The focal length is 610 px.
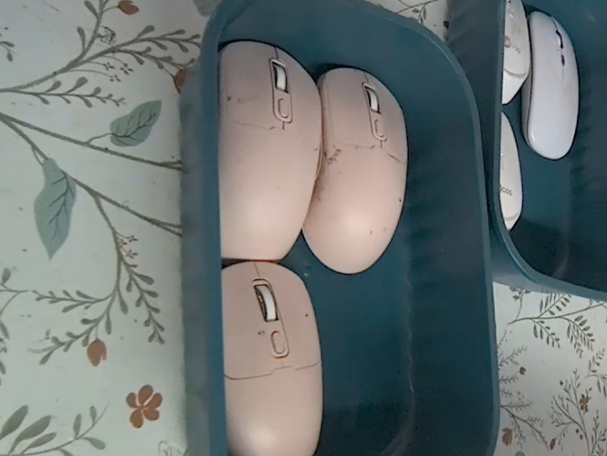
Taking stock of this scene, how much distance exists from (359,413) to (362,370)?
0.077 feet

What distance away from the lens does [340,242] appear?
13.81 inches

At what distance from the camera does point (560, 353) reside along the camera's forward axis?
43.8 cm

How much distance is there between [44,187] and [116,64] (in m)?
0.067

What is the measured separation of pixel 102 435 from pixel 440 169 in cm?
22.2

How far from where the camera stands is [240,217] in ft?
1.003

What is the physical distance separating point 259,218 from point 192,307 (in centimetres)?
5.0

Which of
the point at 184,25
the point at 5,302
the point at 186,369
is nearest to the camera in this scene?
the point at 5,302

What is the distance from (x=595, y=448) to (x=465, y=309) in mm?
202

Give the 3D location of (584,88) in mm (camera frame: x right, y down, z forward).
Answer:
(237, -111, 486)

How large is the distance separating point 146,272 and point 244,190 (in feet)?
0.197

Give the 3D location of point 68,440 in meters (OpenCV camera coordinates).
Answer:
(-0.096, 0.086, 0.285)

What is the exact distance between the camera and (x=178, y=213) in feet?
1.075

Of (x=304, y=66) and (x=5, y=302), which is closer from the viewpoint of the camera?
(x=5, y=302)

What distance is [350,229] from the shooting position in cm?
34.9

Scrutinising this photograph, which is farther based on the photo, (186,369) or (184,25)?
(184,25)

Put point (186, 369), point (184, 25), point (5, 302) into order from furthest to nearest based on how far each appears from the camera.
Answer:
point (184, 25) → point (186, 369) → point (5, 302)

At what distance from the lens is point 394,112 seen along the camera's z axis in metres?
0.369

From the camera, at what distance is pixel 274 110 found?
12.49 inches

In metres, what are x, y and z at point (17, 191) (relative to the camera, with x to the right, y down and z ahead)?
(-0.116, -0.013, 0.295)

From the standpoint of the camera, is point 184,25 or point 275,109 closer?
point 275,109

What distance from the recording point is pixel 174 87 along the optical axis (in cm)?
33.7

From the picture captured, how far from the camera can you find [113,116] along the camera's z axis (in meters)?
0.320
